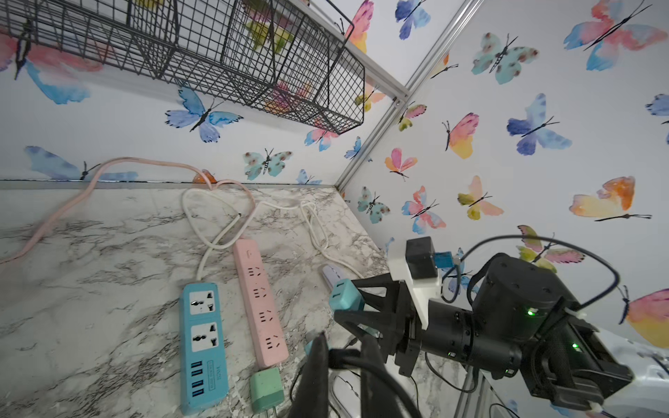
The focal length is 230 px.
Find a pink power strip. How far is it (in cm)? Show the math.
Location: (268, 337)
Edges: (244, 239), (274, 365)
Span in pixels = √((274 − 244)² + (365 − 239)²) = 130 px
Real span ≈ 22.7 cm
Depth = focal length × real span ÷ span in pixels = 230 × 22.7 ÷ 130 = 40.2 cm
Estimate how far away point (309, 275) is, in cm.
57.2
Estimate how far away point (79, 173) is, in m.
0.404
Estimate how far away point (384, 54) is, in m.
0.618
